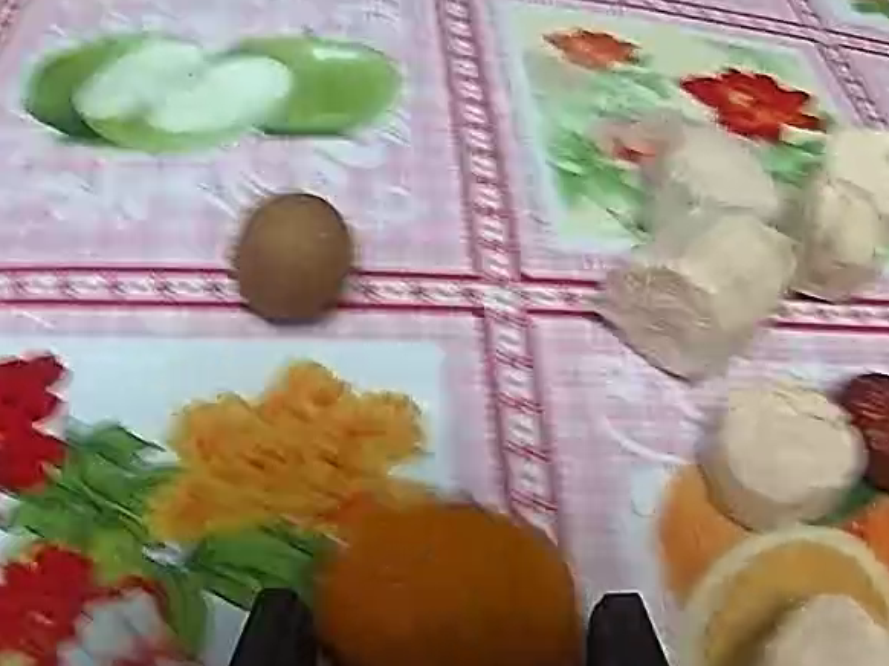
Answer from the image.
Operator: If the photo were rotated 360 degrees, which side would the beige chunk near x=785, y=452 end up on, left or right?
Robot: right
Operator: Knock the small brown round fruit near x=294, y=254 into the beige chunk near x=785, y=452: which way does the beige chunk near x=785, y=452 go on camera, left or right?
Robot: right
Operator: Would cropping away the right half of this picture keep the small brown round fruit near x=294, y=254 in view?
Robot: yes
